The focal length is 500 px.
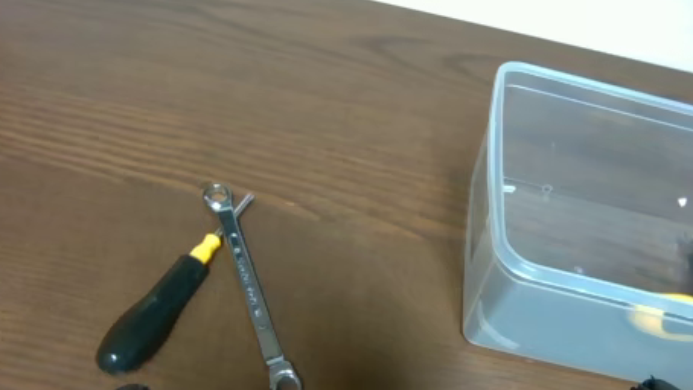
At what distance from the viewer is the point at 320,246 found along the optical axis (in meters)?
0.350

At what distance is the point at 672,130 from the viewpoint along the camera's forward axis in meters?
0.338

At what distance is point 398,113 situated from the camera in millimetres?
471

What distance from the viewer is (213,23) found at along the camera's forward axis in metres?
0.548

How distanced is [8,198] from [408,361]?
0.291 meters

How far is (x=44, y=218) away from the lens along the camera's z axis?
34.7 cm

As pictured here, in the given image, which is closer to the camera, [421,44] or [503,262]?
[503,262]

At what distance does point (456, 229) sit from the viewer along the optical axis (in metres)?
0.372

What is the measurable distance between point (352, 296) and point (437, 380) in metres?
0.076

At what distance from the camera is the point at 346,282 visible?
1.079 ft

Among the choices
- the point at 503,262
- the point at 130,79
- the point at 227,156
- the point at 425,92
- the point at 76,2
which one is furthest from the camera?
the point at 76,2

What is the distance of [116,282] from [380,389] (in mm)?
175

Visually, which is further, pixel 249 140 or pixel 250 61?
pixel 250 61

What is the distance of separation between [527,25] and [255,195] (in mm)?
413

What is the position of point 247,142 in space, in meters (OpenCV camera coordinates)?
(-0.080, -0.043, 0.421)

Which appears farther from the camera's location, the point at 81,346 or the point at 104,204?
the point at 104,204

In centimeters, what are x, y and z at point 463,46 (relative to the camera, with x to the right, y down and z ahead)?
(13.6, -17.1, 57.1)

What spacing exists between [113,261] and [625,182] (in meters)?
0.381

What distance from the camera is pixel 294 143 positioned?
425 millimetres

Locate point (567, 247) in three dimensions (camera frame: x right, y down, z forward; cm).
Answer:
(16.8, 4.0, 36.0)

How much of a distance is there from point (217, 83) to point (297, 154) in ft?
0.395

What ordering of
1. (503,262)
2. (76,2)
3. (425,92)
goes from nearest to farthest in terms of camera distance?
(503,262) < (425,92) < (76,2)

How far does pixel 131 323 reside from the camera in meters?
0.277
